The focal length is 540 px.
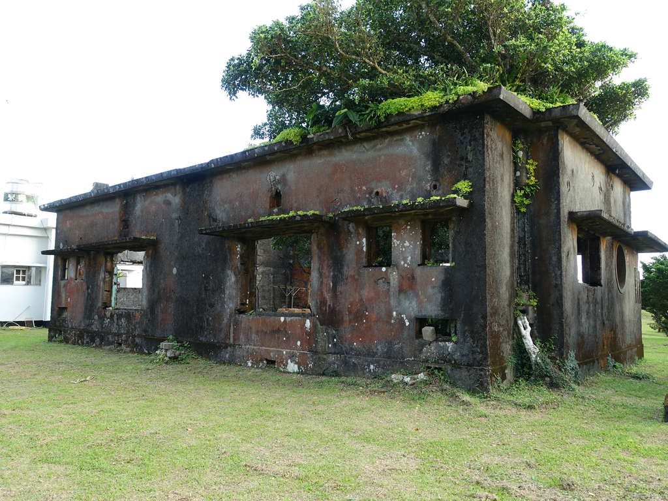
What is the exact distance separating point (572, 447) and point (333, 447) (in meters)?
2.24

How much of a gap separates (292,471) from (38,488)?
1870 millimetres

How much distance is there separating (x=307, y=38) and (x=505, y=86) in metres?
3.88

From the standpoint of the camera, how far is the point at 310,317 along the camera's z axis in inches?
354

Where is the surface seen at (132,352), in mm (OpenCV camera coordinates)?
(-4539, 2302, 12078)

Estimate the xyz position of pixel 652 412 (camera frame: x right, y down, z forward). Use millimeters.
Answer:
(3839, 1957, 6465)

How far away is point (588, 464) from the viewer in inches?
177

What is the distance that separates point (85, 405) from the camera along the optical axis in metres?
6.73

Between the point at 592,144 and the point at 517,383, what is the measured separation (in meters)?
4.47

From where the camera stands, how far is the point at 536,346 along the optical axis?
7816 mm

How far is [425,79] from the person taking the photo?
9867mm

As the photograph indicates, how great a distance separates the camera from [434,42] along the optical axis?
11711mm

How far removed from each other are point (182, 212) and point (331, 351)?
4932 millimetres

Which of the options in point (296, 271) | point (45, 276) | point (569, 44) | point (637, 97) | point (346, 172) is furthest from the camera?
point (45, 276)

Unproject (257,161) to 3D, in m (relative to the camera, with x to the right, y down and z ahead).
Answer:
(-1.45, -1.68, 10.12)

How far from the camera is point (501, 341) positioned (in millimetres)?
7496

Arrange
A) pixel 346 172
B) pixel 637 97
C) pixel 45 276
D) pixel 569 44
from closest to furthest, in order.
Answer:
1. pixel 346 172
2. pixel 569 44
3. pixel 637 97
4. pixel 45 276

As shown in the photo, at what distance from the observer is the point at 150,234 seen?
12227 mm

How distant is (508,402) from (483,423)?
0.96 metres

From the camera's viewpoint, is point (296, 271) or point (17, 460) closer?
point (17, 460)

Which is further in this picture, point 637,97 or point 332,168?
point 637,97

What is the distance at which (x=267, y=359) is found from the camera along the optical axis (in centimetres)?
952

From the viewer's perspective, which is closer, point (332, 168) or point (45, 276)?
point (332, 168)
